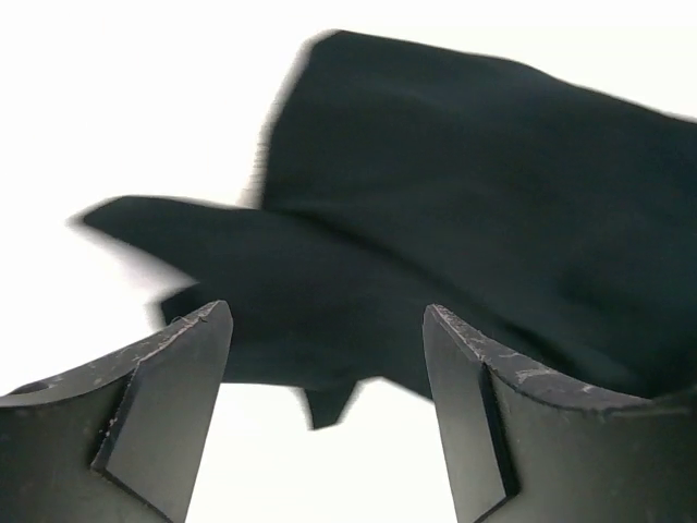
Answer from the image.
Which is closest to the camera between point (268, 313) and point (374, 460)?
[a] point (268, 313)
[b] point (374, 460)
[a]
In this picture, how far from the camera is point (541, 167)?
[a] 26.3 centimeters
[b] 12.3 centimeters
[a]
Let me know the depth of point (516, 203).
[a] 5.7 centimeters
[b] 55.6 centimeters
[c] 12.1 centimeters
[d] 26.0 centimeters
[d]
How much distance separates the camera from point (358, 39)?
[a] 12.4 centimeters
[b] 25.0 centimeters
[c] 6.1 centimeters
[b]
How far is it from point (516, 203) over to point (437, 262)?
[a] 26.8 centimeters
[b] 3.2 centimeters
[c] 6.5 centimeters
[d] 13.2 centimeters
[c]
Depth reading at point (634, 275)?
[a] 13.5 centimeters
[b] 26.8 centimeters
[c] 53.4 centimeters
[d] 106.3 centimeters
[b]
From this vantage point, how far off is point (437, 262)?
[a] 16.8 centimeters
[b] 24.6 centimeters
[b]
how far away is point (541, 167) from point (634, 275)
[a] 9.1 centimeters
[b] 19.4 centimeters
[a]
